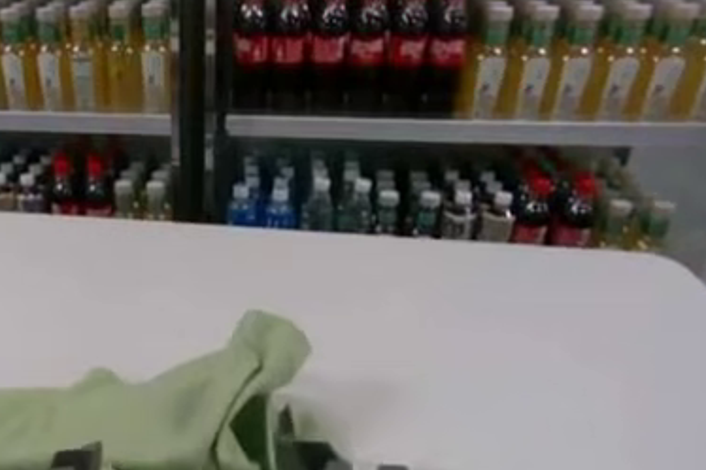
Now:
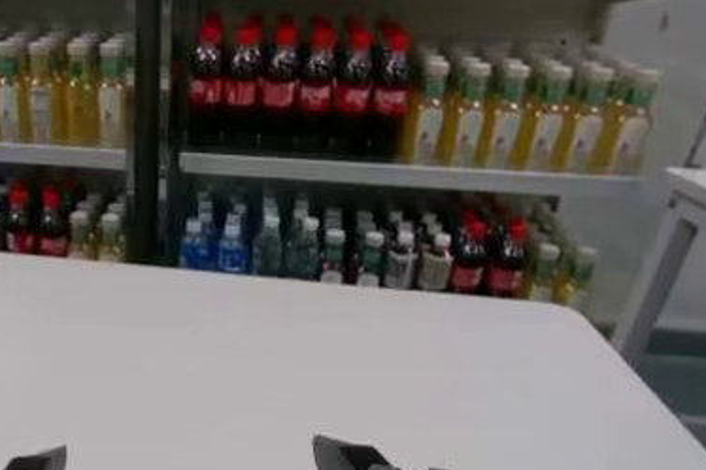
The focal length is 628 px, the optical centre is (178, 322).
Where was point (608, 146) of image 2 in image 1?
[691, 90]
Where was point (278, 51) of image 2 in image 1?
[327, 4]
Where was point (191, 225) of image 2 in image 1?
[238, 190]
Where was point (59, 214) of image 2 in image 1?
[103, 183]
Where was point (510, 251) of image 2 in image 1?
[577, 208]
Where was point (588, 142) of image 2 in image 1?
[667, 87]
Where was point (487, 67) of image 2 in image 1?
[555, 9]
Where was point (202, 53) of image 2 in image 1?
[248, 10]
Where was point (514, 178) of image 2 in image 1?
[583, 129]
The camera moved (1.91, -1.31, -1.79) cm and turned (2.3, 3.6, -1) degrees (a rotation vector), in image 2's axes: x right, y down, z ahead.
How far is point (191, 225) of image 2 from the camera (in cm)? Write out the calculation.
Same point in image 1: (238, 190)
Lens distortion: small
With the camera's turn undone = (238, 190) rotated by (-2.3, -3.6, 1) degrees = (200, 217)
Parallax in x = 200 − 191 = 9 px, too small to triangulate
Depth by eye ≈ 133.9 cm
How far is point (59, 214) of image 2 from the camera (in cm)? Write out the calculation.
Same point in image 1: (103, 183)
Lens distortion: small
With the camera's turn undone = (103, 183) rotated by (-2.3, -3.6, 1) degrees = (66, 206)
Parallax in y = 206 − 214 = -8 px, too small to triangulate
Depth by eye ≈ 137.0 cm
